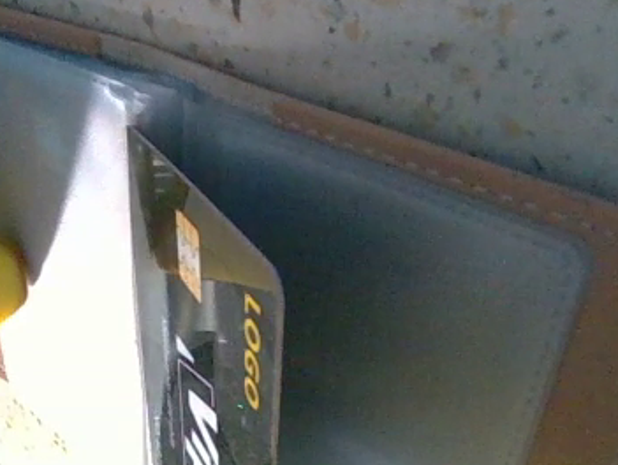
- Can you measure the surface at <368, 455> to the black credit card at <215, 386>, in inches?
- Around 1.0 in.
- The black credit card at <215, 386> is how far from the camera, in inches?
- Its depth is about 4.0 in.
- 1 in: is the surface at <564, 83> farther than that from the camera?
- Yes
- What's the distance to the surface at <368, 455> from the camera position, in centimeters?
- It's about 10.6 cm away.
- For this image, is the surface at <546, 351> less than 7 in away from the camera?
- Yes
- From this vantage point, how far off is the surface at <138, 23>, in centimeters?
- Roughly 11.7 cm from the viewpoint.
